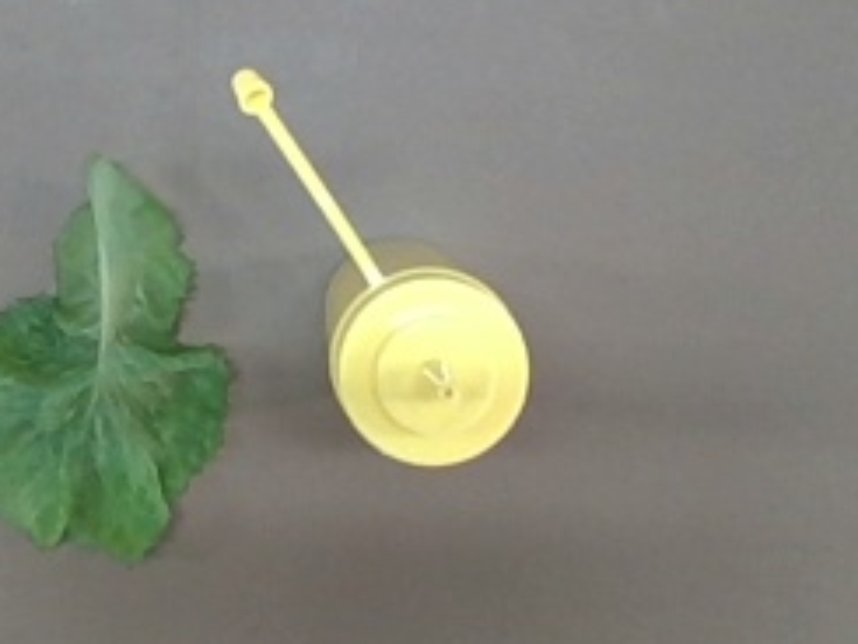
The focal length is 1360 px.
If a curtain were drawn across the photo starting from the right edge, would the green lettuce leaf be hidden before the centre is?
no
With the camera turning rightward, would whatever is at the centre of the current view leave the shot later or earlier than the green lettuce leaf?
later
